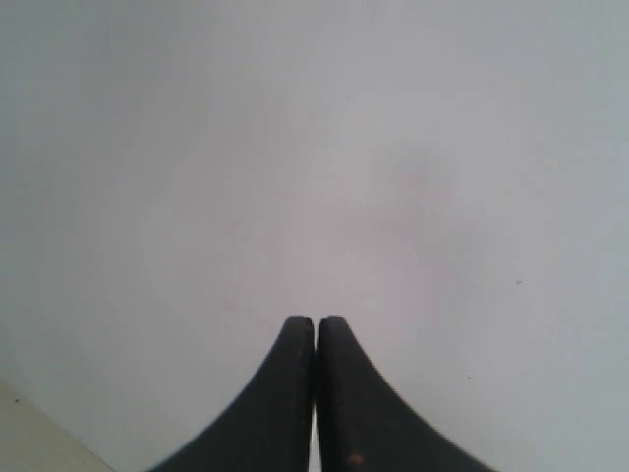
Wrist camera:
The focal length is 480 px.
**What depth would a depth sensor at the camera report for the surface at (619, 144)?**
0.408 m

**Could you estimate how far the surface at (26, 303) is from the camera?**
0.832 m

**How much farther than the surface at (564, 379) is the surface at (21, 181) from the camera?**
0.317 m

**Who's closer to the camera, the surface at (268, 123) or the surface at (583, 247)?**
the surface at (583, 247)

